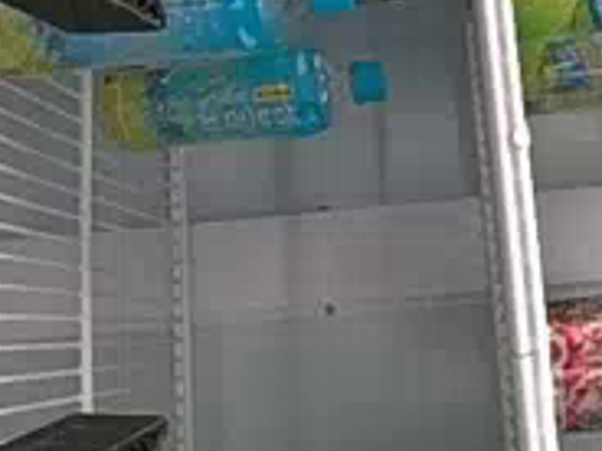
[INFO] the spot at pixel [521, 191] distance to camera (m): 0.283
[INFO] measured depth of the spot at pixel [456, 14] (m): 0.654
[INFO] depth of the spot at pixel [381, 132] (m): 0.669
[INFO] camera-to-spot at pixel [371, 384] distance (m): 0.628
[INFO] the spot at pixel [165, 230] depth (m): 0.675
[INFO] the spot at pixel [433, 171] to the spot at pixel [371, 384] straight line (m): 0.201
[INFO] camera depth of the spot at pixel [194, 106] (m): 0.518
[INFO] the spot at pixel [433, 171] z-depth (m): 0.651
